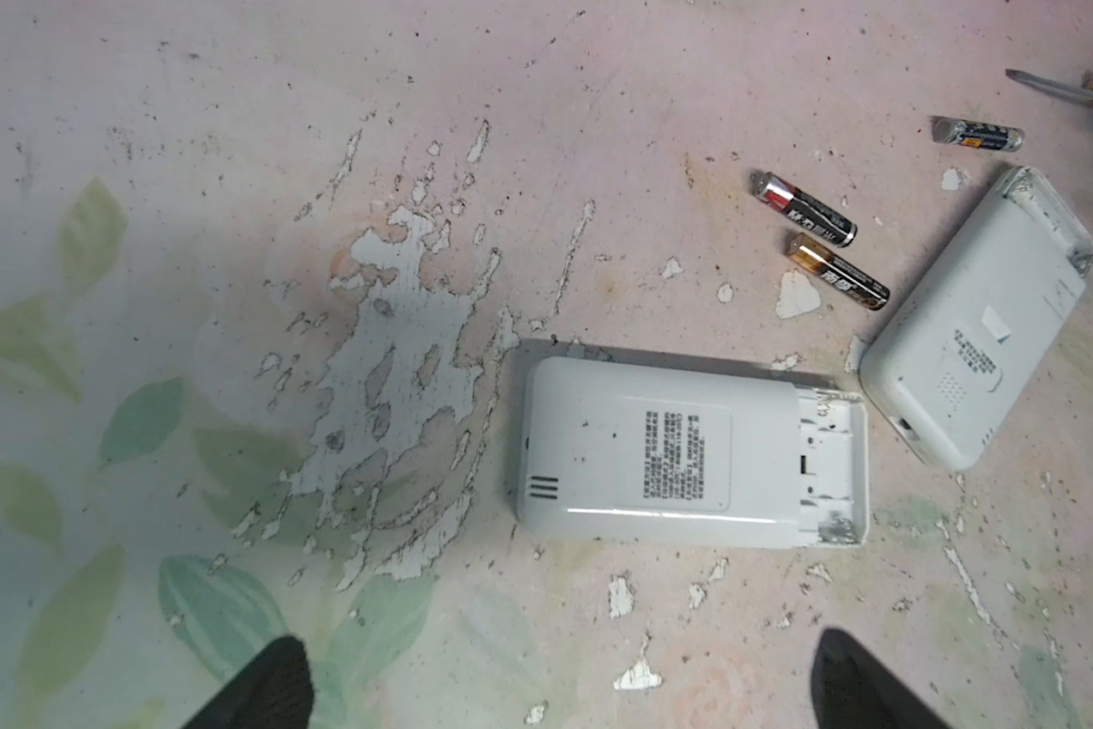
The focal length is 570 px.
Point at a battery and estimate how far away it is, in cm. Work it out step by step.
Pixel: (809, 252)
Edge pixels: (789, 240), (885, 304)
Apparent size = √((885 − 789)² + (304 − 240)²) = 115 px
Actual size ≈ 4.7 cm
Depth = focal length × actual size ÷ apparent size = 570 × 4.7 ÷ 115 = 23.3 cm
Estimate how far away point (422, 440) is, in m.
0.186
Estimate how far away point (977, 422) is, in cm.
22.3
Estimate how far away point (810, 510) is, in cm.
20.2
